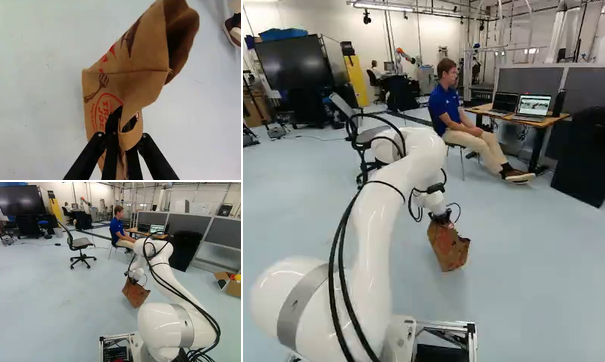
Operator: Which of these two is further from the camera: the spot at pixel (137, 142), the spot at pixel (49, 51)?
A) the spot at pixel (49, 51)
B) the spot at pixel (137, 142)
Robot: A
Operator: Is it more than 920 millimeters from the camera to the spot at pixel (51, 132)?
A) Yes
B) No
Robot: B
Operator: Depth of the spot at pixel (184, 92) from the viewer?
A) 698 millimeters
B) 1620 millimeters
C) 2468 millimeters
D) 1063 millimeters
Robot: A
